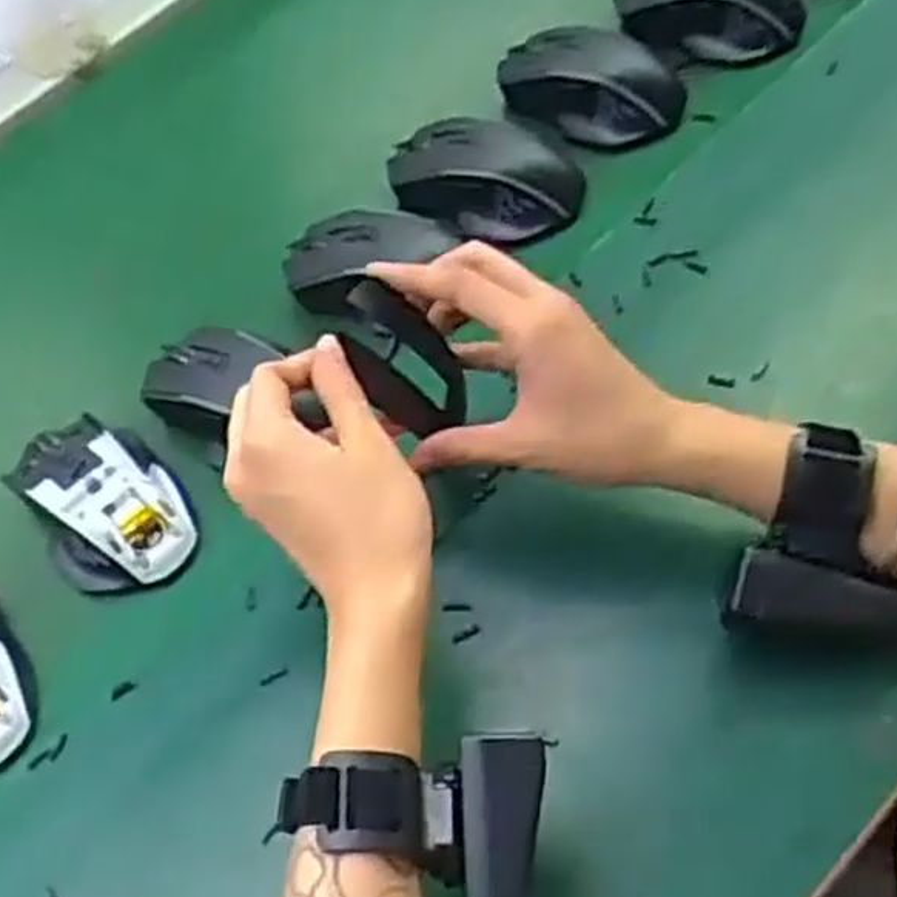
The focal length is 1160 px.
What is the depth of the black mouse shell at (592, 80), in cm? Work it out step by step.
Edges: (512, 47), (675, 130)
Actual span ≈ 11.3 cm
Apparent span = √((675 - 512)² + (130 - 47)²) = 183 px
Depth = focal length · actual span / apparent span = 1160 · 11.3 / 183 = 71.6 cm
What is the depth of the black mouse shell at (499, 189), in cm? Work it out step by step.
Edges: (388, 159), (581, 210)
Actual span ≈ 11.9 cm
Apparent span = √((581 - 388)² + (210 - 159)²) = 200 px
Depth = focal length · actual span / apparent span = 1160 · 11.9 / 200 = 69.0 cm
